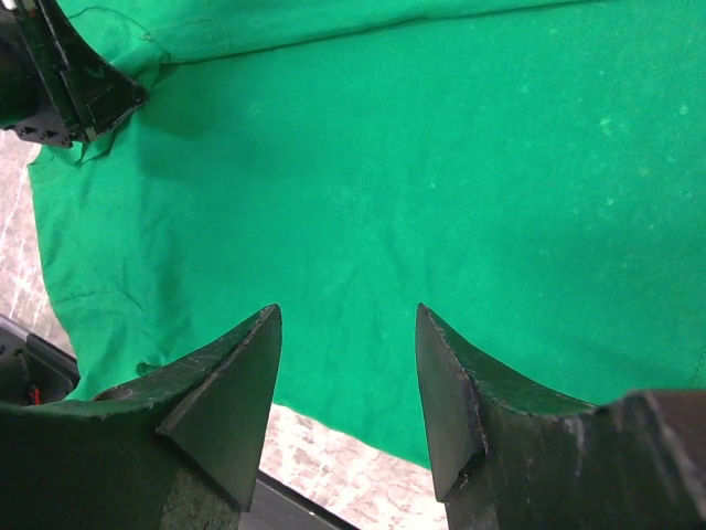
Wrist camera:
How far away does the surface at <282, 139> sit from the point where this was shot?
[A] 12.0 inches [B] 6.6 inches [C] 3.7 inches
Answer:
A
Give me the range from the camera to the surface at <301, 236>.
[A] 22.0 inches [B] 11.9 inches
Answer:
B
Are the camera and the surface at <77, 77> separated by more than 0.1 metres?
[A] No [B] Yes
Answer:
B
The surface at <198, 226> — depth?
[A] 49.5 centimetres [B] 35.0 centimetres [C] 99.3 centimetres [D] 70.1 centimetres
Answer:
B
